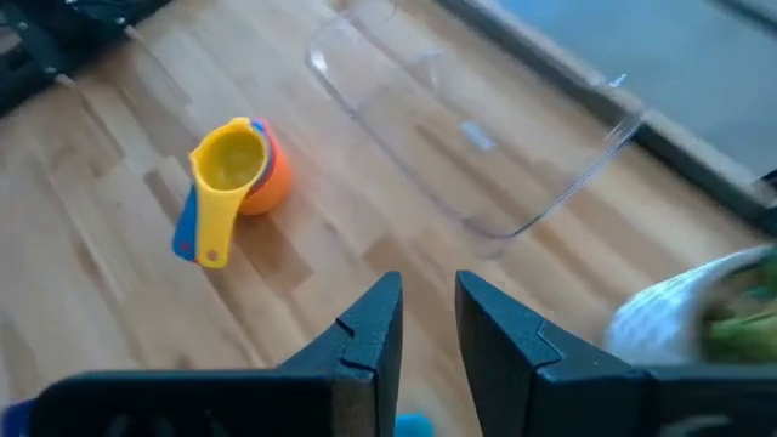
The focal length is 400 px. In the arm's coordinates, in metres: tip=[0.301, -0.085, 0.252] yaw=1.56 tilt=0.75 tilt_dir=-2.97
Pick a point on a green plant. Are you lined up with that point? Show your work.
Green plant: pixel (744, 341)
Spot straight below the gripper: (456, 349)
Error right in the image ≈ 0.151 m
Error up in the image ≈ -0.005 m (measured parallel to the ground, though from here the point appears above the landing spot)
Image right, in the arm's axes = (cos(yaw), sin(yaw)) = (cos(1.56), sin(1.56)) = (0.011, 1.000)
Image up, in the arm's axes = (-sin(yaw), cos(yaw)) = (-1.000, 0.011)
Move = error right × image right + error up × image up = 0.151 × (0.011, 1.000) + (-0.005) × (-1.000, 0.011) = (0.007, 0.151) m
Target = tip + move = (0.301, -0.085) + (0.007, 0.151) = (0.308, 0.066) m
Length of the move = √(0.007² + 0.151²) = 0.151 m
Lined up (within 0.02 m)? 0.151 ≥ 0.02, so no
